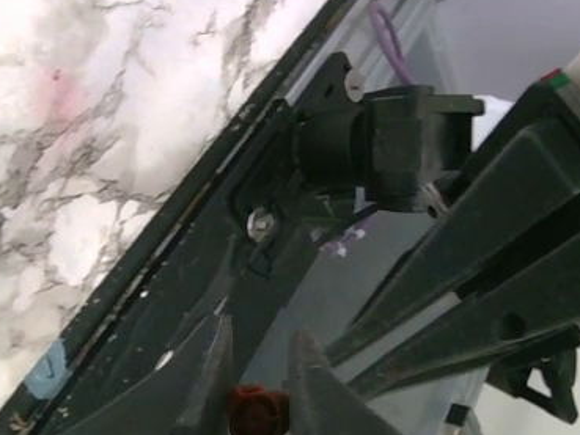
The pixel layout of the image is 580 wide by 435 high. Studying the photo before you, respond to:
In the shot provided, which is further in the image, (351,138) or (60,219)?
(351,138)

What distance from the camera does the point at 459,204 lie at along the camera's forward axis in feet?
0.587

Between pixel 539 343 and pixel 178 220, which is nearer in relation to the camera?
pixel 539 343

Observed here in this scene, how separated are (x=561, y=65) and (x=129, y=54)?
0.519m

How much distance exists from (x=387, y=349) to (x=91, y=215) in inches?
9.17

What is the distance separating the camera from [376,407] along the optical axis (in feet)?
2.150

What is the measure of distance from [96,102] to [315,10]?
24.4 cm

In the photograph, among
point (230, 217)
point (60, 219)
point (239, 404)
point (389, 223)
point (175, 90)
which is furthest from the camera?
point (389, 223)

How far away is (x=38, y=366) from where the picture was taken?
35.1 centimetres

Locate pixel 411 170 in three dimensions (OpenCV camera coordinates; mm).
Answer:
(82, -32, 425)

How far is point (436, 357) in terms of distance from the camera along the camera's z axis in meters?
0.187

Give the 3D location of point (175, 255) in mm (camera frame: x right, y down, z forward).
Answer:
(-80, 27, 428)

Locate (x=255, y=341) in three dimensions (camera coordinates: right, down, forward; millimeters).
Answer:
(-28, 101, 492)

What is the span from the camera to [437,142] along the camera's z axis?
426mm

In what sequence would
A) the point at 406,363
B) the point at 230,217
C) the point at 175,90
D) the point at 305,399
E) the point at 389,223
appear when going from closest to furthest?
the point at 305,399 → the point at 406,363 → the point at 175,90 → the point at 230,217 → the point at 389,223

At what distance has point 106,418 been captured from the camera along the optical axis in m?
0.085

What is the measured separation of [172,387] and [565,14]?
2.262ft

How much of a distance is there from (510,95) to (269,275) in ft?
1.419

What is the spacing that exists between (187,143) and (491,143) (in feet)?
0.915

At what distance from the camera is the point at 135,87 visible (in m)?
0.395

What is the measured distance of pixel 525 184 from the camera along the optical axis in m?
0.163

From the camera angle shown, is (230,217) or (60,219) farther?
(230,217)

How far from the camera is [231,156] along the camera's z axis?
0.469 m
